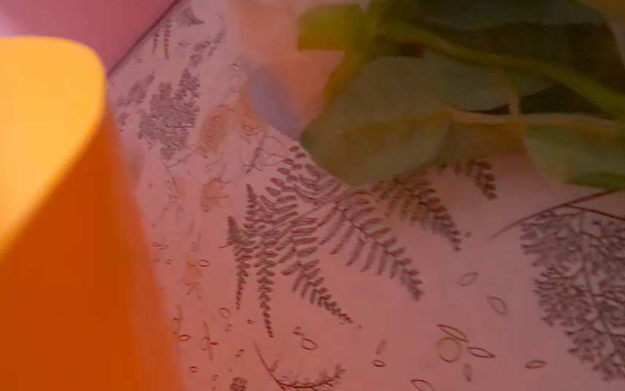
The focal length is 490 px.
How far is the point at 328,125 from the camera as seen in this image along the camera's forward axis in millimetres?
191

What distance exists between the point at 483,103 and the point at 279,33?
73 mm

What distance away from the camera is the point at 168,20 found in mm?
385

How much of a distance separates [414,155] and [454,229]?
0.027m

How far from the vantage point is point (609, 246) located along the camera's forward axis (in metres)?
0.144

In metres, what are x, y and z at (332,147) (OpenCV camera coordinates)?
(0.006, -0.015, 0.190)

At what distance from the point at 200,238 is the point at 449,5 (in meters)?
0.171

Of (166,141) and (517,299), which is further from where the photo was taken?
(166,141)

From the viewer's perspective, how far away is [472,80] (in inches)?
6.28

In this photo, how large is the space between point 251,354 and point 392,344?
0.075m

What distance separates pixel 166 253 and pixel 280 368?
0.407ft

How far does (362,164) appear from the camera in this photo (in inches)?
7.10

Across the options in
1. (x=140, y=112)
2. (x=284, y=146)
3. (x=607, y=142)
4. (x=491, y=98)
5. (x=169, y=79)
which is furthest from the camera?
(x=140, y=112)

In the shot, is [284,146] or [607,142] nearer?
[607,142]

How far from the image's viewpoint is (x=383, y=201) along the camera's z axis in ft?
0.645

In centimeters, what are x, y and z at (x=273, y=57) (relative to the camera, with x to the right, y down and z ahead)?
(-1.6, -4.6, 18.8)

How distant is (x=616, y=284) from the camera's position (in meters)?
0.140

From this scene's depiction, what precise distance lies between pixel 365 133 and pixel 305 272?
62 mm

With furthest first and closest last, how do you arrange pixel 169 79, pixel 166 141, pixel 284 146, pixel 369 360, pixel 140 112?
1. pixel 140 112
2. pixel 169 79
3. pixel 166 141
4. pixel 284 146
5. pixel 369 360

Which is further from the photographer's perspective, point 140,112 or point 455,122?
point 140,112

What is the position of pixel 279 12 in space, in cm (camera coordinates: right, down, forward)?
(-1.3, -5.8, 18.2)

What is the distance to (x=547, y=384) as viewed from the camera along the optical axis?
5.56 inches

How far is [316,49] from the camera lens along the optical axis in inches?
7.21
